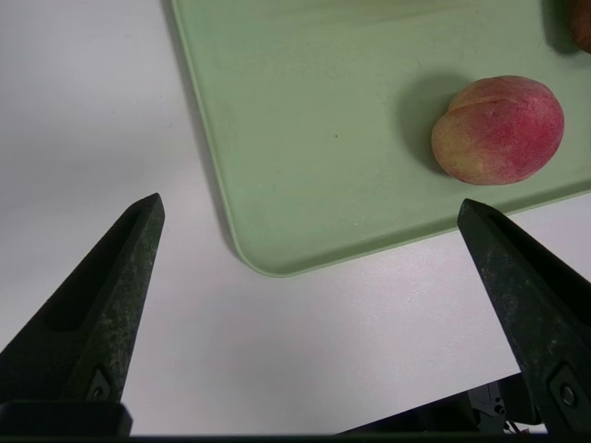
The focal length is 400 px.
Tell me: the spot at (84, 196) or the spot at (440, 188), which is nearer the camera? the spot at (84, 196)
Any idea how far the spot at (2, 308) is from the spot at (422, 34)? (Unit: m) roughly 0.348 metres
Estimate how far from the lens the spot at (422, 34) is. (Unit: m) roughly 0.288 metres
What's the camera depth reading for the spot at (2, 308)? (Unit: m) roughly 0.256 metres
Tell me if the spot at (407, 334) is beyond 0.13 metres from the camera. yes
